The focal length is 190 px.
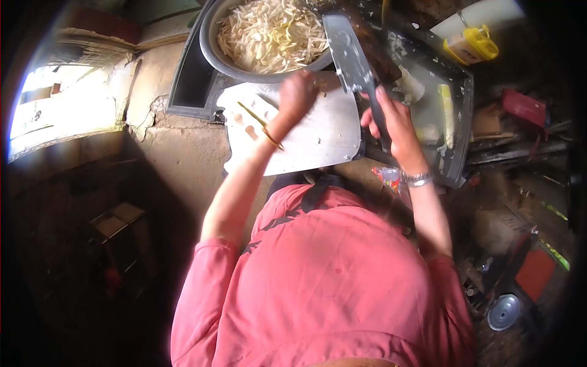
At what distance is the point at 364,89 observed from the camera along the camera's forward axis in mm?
282

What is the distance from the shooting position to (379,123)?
28.8 centimetres

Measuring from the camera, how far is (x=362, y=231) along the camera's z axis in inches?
9.22

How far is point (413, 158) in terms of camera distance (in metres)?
0.264

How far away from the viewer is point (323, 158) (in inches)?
19.64

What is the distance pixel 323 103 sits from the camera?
47.4 cm

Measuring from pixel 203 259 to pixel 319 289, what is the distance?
16.2cm

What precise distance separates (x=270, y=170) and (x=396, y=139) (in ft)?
1.072

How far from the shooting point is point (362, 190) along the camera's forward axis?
1397mm

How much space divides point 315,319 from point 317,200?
0.234 meters

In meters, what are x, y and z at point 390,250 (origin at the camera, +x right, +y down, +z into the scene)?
(0.112, 0.077, 0.194)

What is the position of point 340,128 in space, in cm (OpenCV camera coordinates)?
(11.9, -15.8, 48.6)

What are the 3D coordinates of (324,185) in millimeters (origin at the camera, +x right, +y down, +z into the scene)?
(60, -2, 407)

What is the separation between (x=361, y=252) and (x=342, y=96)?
16.83 inches

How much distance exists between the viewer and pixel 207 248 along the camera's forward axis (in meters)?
0.236

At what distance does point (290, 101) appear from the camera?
312 millimetres
